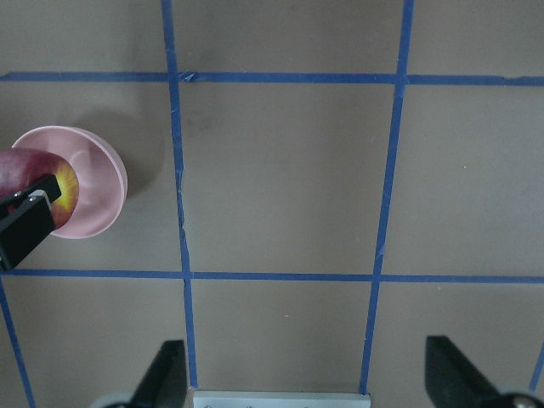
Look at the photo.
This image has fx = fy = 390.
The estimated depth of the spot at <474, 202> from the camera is 453 millimetres.
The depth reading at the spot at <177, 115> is 421 millimetres.
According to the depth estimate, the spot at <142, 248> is 480 millimetres from the camera.
